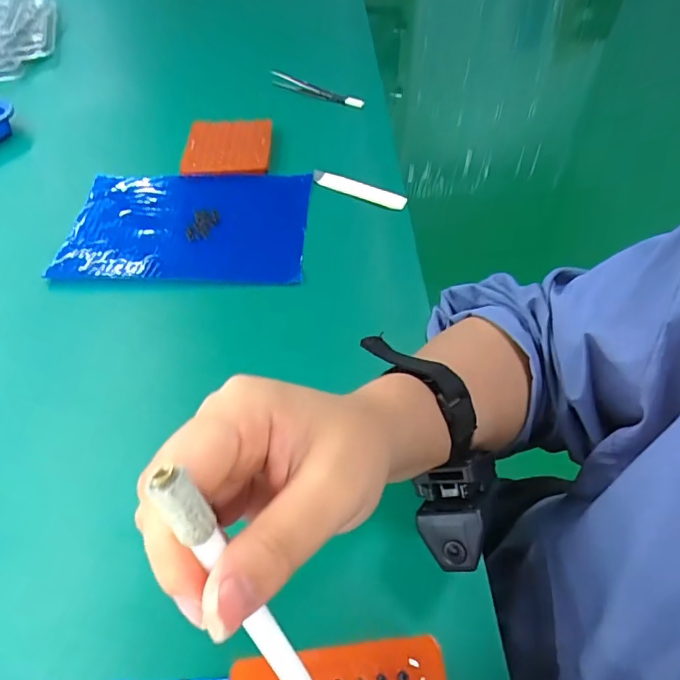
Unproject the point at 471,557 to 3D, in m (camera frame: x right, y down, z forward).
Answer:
(0.062, 0.102, 0.228)

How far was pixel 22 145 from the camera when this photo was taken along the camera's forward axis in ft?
1.893

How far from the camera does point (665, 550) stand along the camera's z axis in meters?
0.208

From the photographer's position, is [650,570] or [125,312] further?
[125,312]

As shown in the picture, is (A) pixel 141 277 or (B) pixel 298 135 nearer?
(A) pixel 141 277

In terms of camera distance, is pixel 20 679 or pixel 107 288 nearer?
pixel 20 679

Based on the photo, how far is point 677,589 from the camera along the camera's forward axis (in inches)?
8.00

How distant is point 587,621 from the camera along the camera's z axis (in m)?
0.236

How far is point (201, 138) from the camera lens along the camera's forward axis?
504mm

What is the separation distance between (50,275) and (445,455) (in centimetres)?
36.6

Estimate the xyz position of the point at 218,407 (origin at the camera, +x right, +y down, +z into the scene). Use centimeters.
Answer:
(-3.9, 2.2, 15.3)

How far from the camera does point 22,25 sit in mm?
682

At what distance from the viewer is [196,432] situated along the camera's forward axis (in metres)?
0.146

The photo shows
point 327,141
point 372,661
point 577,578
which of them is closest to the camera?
point 372,661

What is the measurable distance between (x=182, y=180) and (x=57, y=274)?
0.154m

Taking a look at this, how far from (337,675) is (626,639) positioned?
0.434ft

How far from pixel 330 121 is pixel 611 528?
0.613m

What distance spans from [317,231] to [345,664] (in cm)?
35.2

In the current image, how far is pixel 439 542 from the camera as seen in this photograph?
0.236 metres

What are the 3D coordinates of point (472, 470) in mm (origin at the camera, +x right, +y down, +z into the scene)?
(66, 65, 241)

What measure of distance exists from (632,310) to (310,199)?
1.022ft

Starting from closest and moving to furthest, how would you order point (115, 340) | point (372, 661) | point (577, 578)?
1. point (372, 661)
2. point (577, 578)
3. point (115, 340)

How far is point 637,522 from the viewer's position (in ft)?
0.710
